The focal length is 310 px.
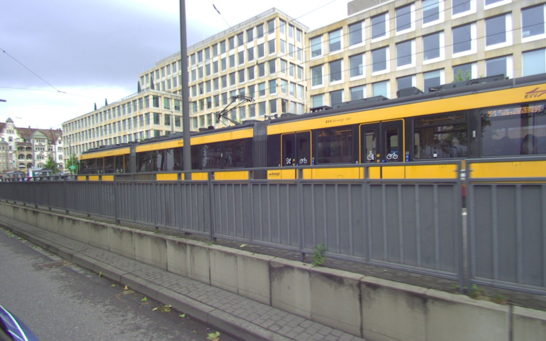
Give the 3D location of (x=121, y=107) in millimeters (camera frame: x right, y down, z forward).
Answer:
(-37523, -15095, 76435)

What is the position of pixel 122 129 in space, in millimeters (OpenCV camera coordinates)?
(-37266, -9907, 76542)

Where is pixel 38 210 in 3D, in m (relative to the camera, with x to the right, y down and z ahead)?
(-6.80, 1.14, 8.89)

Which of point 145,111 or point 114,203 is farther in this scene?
point 145,111

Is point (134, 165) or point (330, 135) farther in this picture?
point (134, 165)

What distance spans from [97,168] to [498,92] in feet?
88.6

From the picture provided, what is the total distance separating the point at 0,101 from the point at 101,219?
12957 mm

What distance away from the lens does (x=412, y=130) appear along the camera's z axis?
9.91 meters

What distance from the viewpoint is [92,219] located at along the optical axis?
6.52 meters

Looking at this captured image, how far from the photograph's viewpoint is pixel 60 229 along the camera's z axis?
755 cm

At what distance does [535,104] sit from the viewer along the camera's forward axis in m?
8.10

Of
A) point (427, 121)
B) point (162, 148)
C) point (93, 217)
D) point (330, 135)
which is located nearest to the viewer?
point (93, 217)

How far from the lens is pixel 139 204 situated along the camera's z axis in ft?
17.1

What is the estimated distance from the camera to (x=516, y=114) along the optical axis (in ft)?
26.9

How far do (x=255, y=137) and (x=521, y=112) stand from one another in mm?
9519

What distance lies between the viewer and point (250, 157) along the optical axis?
14.3 m

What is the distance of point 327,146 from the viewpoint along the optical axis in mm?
14484

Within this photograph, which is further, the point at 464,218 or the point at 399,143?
the point at 399,143

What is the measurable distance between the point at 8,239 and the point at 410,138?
38.3 ft

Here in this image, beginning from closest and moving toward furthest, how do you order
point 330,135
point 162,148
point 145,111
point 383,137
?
point 383,137 < point 330,135 < point 162,148 < point 145,111

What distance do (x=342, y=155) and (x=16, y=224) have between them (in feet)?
39.9

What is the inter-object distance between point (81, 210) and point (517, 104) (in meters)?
11.1

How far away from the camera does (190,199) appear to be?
4.33m
